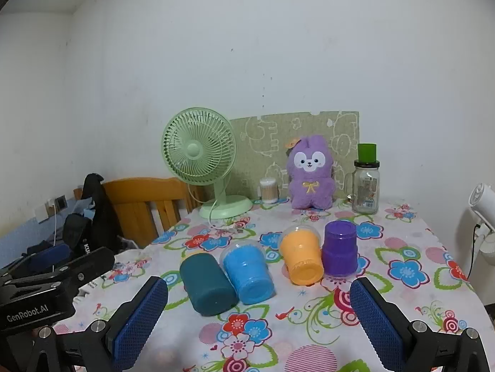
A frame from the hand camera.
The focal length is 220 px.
[request] From end to end, how long is the purple cup located at (x=340, y=250)? No need to be exact. Use a full sentence.
[reply] Judging from the image, the purple cup located at (x=340, y=250) is about 4 inches long.
[request] Which is closer to the camera if you compare the purple cup located at (x=340, y=250) and the toy? Use a full sentence.
[reply] Between the purple cup located at (x=340, y=250) and the toy, the one that comes first in depth is the purple cup.
[request] Which is the far one, the printed floral cloth or the jar? Use a full sentence.
[reply] Of the printed floral cloth and the jar, the more remote from the camera is the jar.
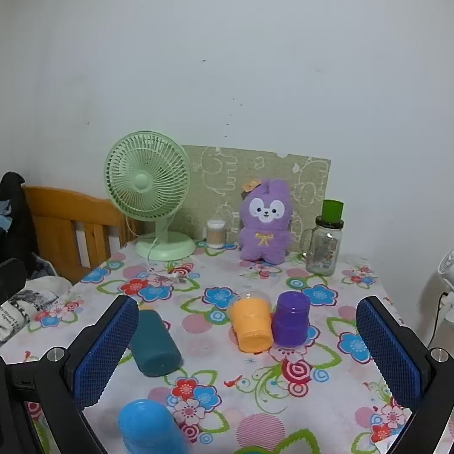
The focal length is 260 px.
[request] Which is closer to the camera if you compare the light blue cup located at (x=148, y=434) and the orange cup located at (x=251, y=325)? Use a full sentence.
[reply] Between the light blue cup located at (x=148, y=434) and the orange cup located at (x=251, y=325), the one that comes first in depth is the light blue cup.
[request] Which is the far one, the green desk fan or the purple plush toy? Use a full sentence.
[reply] Of the green desk fan and the purple plush toy, the more remote from the camera is the purple plush toy.
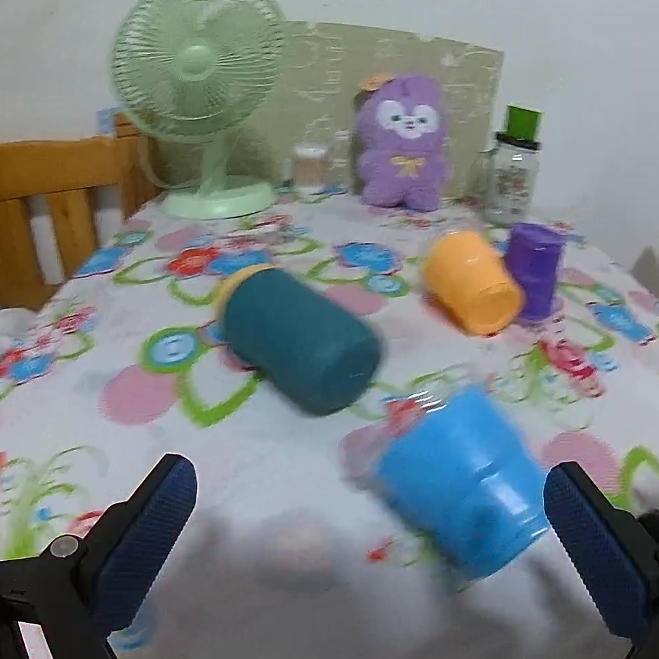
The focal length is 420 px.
[request] Which is closer to the camera if you compare the teal cup located at (x=297, y=349) and the purple plush toy? Use a full sentence.
[reply] Between the teal cup located at (x=297, y=349) and the purple plush toy, the one that comes first in depth is the teal cup.
[request] Which is the far one, the small jar or the upside-down purple cup located at (x=533, y=269)? Use a full sentence.
[reply] Of the small jar and the upside-down purple cup located at (x=533, y=269), the more remote from the camera is the small jar.
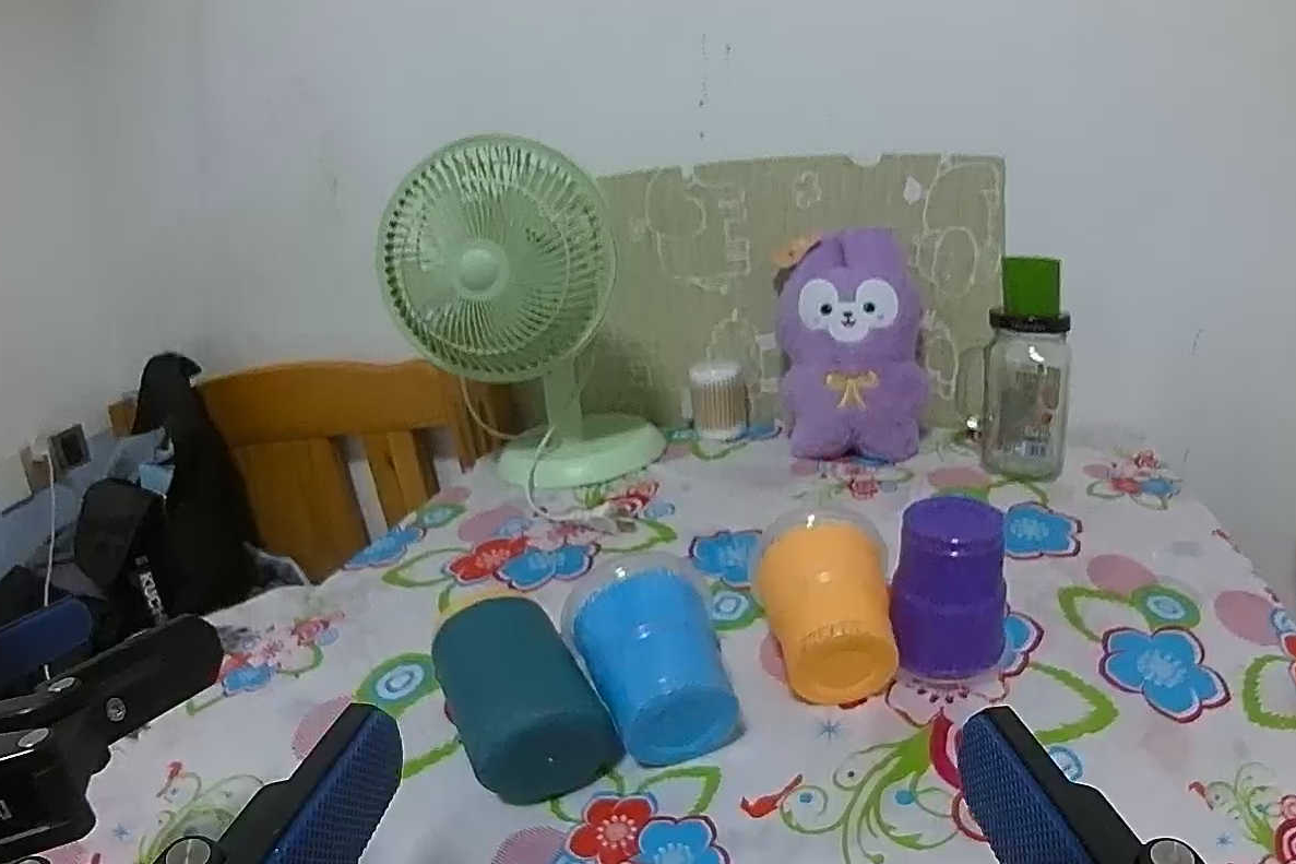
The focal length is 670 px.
[request] Which is closer to the camera if you compare the purple cup located at (x=952, y=587) and the green fan? Use a full sentence.
[reply] Between the purple cup located at (x=952, y=587) and the green fan, the one that comes first in depth is the purple cup.
[request] Which is the far one, the dark teal cup located at (x=521, y=701) or the purple plush toy? Use a full sentence.
[reply] Of the dark teal cup located at (x=521, y=701) and the purple plush toy, the more remote from the camera is the purple plush toy.
